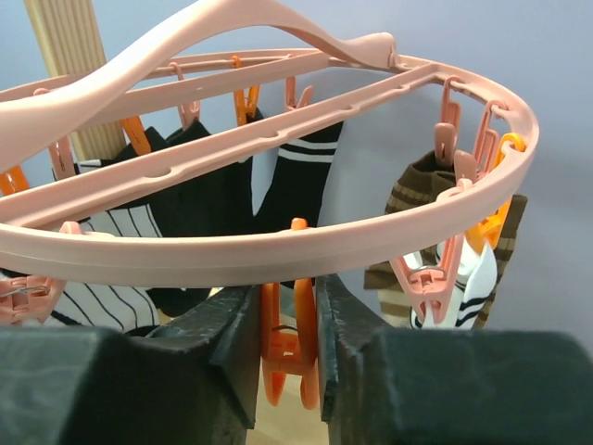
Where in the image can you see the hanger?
(279, 255)

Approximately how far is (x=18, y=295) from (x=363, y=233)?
17.8cm

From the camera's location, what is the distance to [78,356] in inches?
1.26

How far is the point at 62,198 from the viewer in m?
0.135

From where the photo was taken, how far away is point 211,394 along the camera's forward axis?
0.062 m

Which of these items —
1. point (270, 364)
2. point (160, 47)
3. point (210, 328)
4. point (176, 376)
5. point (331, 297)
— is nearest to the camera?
point (176, 376)

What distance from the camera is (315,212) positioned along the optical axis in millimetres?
484

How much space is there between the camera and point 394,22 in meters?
0.335

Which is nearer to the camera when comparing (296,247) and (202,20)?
(296,247)

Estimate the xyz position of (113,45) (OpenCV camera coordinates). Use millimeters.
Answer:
(-264, -241, 498)

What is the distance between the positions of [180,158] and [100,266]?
65 mm

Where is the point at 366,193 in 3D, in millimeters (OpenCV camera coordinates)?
(79, -35, 462)

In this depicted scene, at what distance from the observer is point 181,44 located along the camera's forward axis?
7.24 inches

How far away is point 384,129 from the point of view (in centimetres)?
40.8

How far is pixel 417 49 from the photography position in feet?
1.119

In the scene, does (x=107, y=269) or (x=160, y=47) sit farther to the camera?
(x=160, y=47)

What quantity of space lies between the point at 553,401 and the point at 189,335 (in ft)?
0.204

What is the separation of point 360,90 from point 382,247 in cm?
14.9

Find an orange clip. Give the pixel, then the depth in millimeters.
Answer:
(288, 356), 126 millimeters
